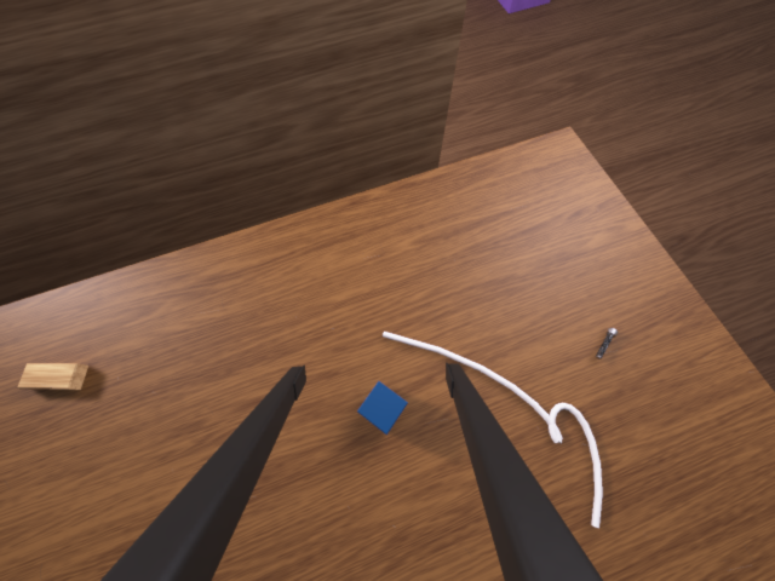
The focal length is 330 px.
Gripper-view vertical move to the block seen at (383, 407):
Down.
fingertips to the bolt:
241mm.
fingertip plane to the block seen at (383, 407):
88mm.
